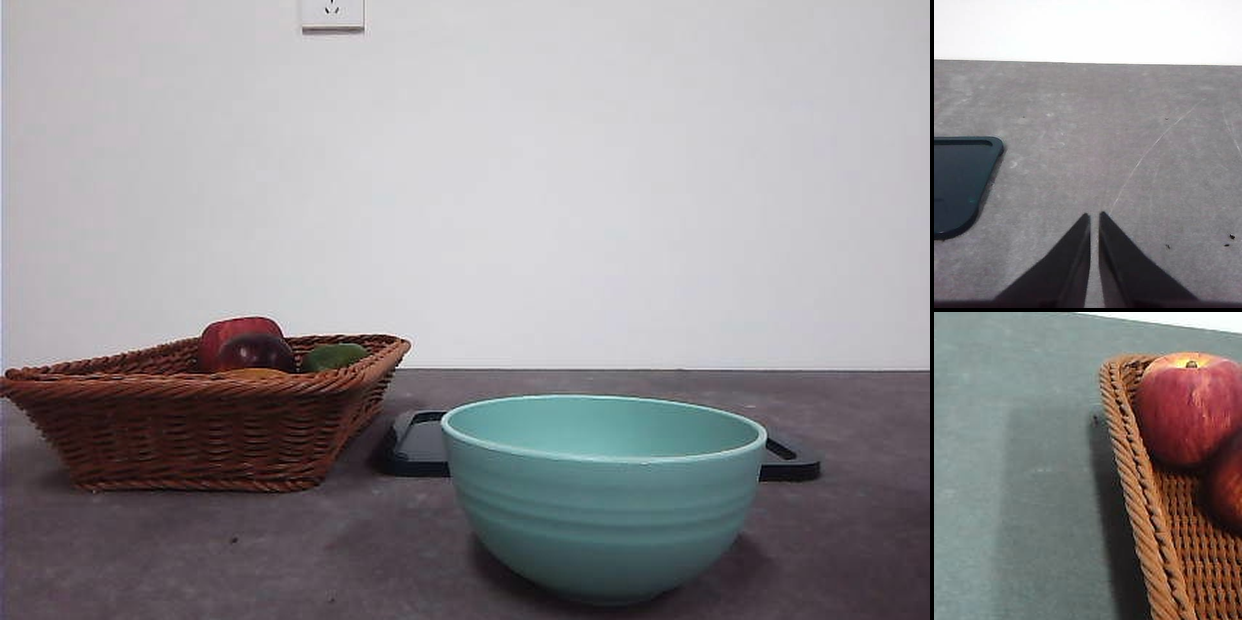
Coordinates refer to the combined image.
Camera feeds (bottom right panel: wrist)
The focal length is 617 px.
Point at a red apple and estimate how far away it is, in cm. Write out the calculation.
Location: (1192, 409)
Opposite edges: (1185, 353), (1198, 464)
Size in pixels = √((1198 - 1185)² + (464 - 353)²) = 112 px
Actual size ≈ 7.2 cm
Depth = focal length × actual size / size in pixels = 617 × 7.2 / 112 = 39.7 cm
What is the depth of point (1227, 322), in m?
0.736
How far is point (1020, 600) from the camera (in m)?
0.304
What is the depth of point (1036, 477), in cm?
40.5
